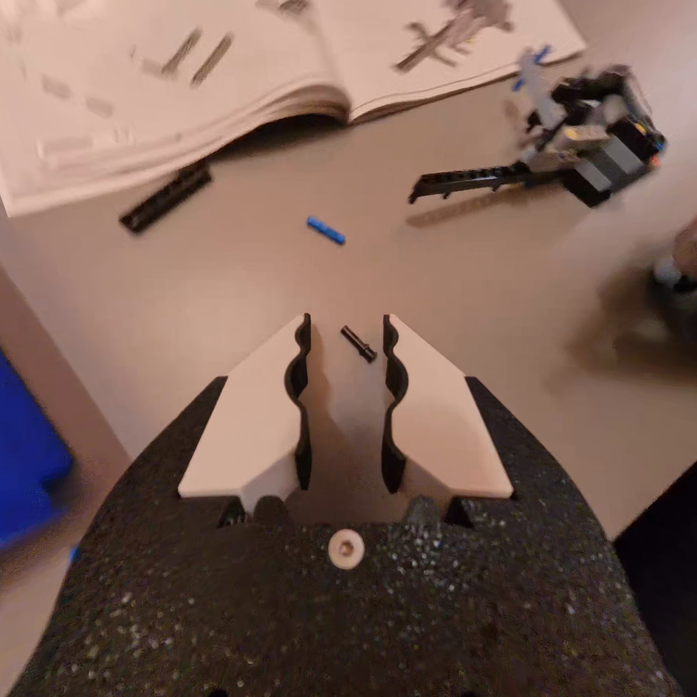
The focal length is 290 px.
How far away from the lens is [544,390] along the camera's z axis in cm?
18.3

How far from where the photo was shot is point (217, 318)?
0.157 metres

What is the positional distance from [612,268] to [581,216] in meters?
0.042

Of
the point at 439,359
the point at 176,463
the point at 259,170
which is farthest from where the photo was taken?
the point at 259,170

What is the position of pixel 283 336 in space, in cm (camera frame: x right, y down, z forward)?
(-2.6, -0.5, 11.5)

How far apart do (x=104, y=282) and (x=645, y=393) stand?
1.089 feet

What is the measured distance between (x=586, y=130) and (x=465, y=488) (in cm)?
20.8

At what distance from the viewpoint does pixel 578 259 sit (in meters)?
0.199

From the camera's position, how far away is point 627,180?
18.6 cm

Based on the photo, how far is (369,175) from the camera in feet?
0.595

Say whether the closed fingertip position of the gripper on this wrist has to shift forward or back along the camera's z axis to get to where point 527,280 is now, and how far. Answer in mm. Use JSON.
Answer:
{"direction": "forward", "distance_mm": 38}

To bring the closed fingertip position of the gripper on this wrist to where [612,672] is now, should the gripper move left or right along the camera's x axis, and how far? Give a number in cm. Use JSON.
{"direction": "right", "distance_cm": 3.5}

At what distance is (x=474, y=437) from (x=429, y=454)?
0.045 ft

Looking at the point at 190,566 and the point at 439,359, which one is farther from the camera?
the point at 439,359

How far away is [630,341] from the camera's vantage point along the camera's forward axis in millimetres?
198

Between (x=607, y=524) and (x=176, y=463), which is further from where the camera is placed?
(x=607, y=524)

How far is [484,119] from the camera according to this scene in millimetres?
200

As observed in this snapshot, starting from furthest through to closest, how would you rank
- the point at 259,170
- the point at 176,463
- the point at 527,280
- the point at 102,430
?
1. the point at 527,280
2. the point at 259,170
3. the point at 102,430
4. the point at 176,463

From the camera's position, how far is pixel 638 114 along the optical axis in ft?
0.574

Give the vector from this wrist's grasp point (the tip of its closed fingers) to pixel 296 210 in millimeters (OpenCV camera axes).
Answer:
(-30, -66, 19)

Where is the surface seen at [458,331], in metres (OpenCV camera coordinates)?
(0.067, -0.011, 0.179)

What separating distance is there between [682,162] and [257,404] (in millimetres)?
352

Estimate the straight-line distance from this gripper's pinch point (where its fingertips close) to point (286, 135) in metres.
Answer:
0.121

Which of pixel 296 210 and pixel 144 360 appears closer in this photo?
pixel 144 360

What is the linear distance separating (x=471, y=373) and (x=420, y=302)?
0.173 feet

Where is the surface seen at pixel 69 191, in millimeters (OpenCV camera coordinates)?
(-145, -81, 152)

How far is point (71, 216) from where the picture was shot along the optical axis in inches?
5.94
